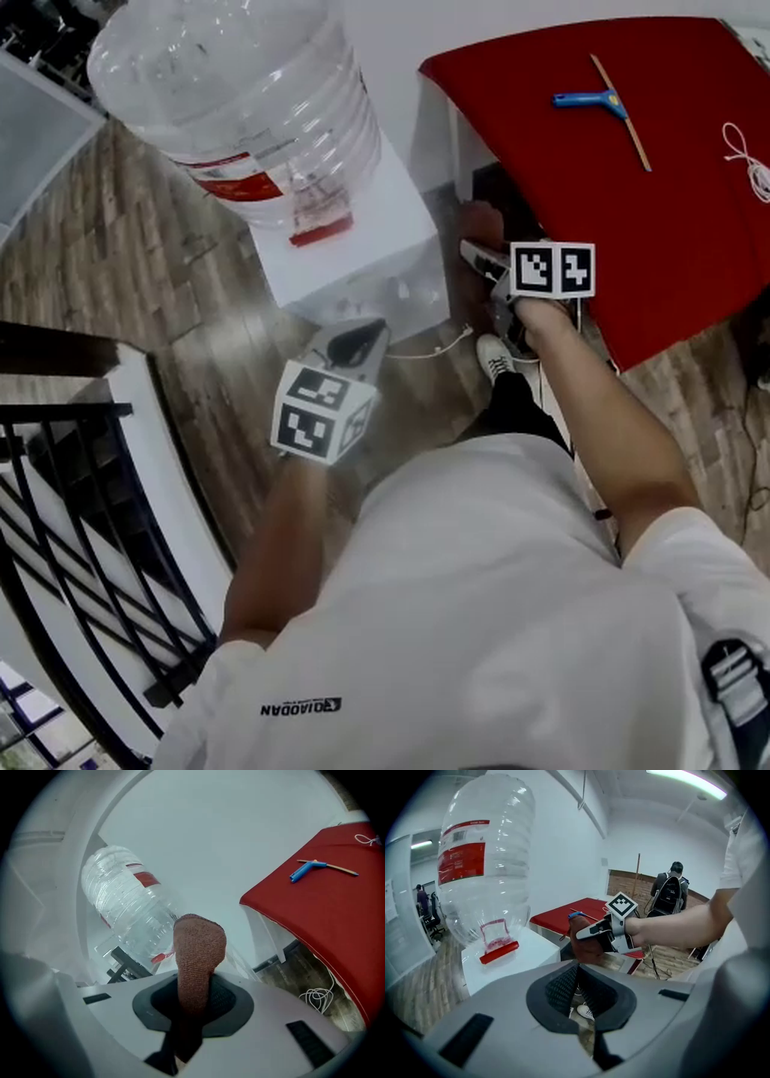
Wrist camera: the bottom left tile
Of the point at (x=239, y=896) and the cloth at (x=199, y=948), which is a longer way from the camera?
point at (x=239, y=896)
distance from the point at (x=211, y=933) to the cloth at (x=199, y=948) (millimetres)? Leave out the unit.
19
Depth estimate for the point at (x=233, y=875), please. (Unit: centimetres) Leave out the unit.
47.1
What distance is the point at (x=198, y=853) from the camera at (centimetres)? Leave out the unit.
44.5
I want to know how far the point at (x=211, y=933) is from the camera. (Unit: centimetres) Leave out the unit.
8.9
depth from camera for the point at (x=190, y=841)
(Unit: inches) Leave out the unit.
16.4
